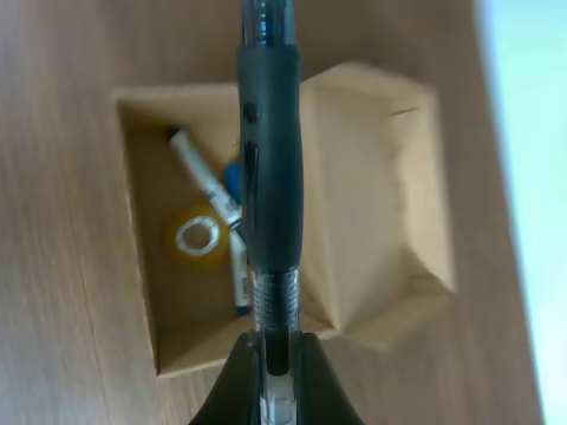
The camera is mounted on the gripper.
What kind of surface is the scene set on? A brown wooden surface
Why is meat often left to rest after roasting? So it keeps its juices
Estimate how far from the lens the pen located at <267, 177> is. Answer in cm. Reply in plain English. In camera coordinates, the pen located at <267, 177> has a depth of 7.3 cm.
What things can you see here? There is a dark pen-like object held in front of the camera, an open cardboard box, white pens or markers, a yellow and white ring-shaped item, something blue, and a pale area at the right.
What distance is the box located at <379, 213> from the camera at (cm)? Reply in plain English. Looking through the camera, the box located at <379, 213> is about 34.5 cm away.
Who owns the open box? The photo can't show who owns the box.
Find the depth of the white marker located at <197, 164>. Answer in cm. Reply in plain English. In camera coordinates, the white marker located at <197, 164> has a depth of 34.9 cm.
